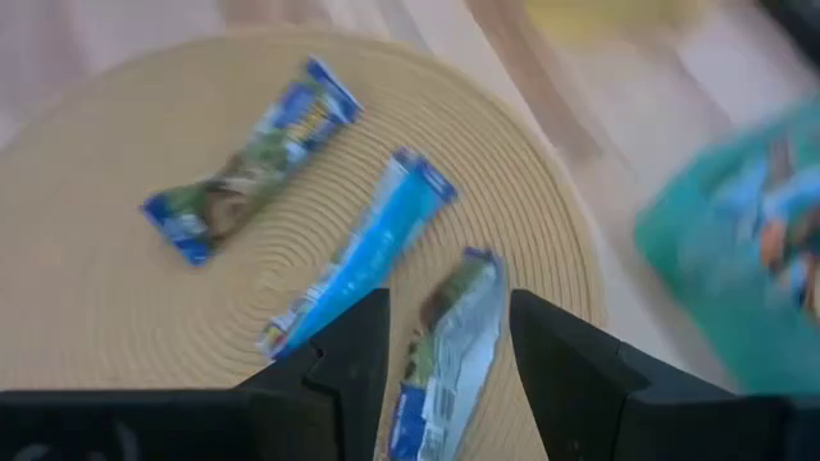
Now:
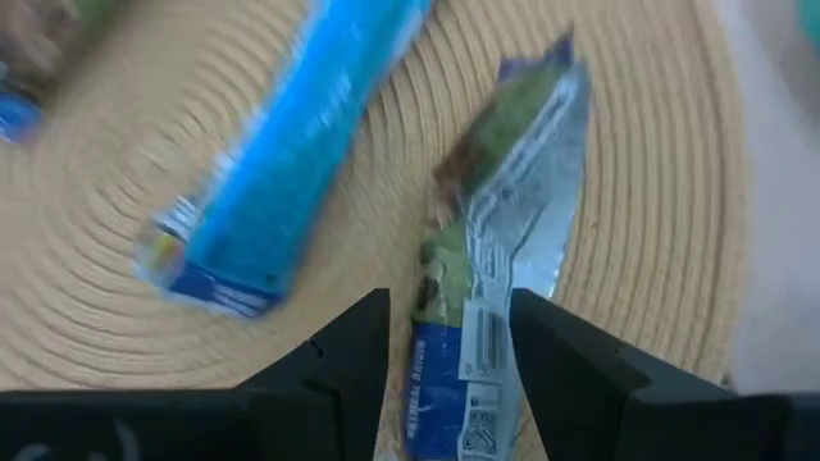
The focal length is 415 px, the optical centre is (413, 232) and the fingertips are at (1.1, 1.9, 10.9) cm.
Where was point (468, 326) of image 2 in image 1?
[430, 391]
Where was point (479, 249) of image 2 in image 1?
[442, 350]
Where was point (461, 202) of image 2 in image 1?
[433, 323]
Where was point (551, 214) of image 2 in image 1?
[484, 336]
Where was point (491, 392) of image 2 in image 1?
[439, 430]
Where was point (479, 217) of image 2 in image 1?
[443, 332]
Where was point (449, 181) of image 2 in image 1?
[427, 311]
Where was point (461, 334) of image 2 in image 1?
[426, 394]
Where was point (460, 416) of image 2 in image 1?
[420, 438]
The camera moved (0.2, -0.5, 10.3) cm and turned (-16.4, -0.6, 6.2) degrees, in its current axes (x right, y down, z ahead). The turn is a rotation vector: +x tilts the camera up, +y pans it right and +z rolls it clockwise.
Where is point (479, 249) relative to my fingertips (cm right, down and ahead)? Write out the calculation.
Same point in image 1: (442, 350)
Lens distortion: small
Without the rotation = (442, 350) rotated by (16.4, 0.6, -6.2) degrees = (451, 225)
Disparity in x = 451 - 479 = -28 px
Pixels from centre = 451 - 413 = 38 px
Depth = (focal length * move right - pixels from centre * move ahead) / disparity = (415 * 0.2 - 38 * 10.3) / (-28) = (83 - 391.4) / (-28) = -308.4 / (-28) = 11.0 cm
Right of the camera = (x - centre x) * depth / focal length = (479 - 413) * 11.0 / 415 = 1.7 cm
Down from the camera = (y - centre y) * depth / focal length = (249 - 232) * 11.0 / 415 = 0.5 cm
From the fingertips = (right, down, depth) - fingertips = (1.7, 0.5, 11.0) - (1.1, 1.9, 10.9) = (0.6, -1.4, 0.1) cm
Is that point where the fingertips would close? maybe
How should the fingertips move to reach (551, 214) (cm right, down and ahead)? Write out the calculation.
Same point in image 1: (484, 336)
Lens distortion: small
Without the rotation = (484, 336) rotated by (16.4, 0.6, -6.2) degrees = (491, 207)
Disparity in x = 491 - 551 = -60 px
Pixels from centre = 491 - 413 = 78 px
Depth = (focal length * move right - pixels from centre * move ahead) / disparity = (415 * 0.2 - 78 * 10.3) / (-60) = (83 - 803.4) / (-60) = -720.4 / (-60) = 12.0 cm
Right of the camera = (x - centre x) * depth / focal length = (551 - 413) * 12.0 / 415 = 4.0 cm
Down from the camera = (y - centre y) * depth / focal length = (214 - 232) * 12.0 / 415 = -0.5 cm
From the fingertips = (right, down, depth) - fingertips = (4.0, -0.5, 12.0) - (1.1, 1.9, 10.9) = (2.9, -2.4, 1.1) cm
Is that point where the fingertips would close? no
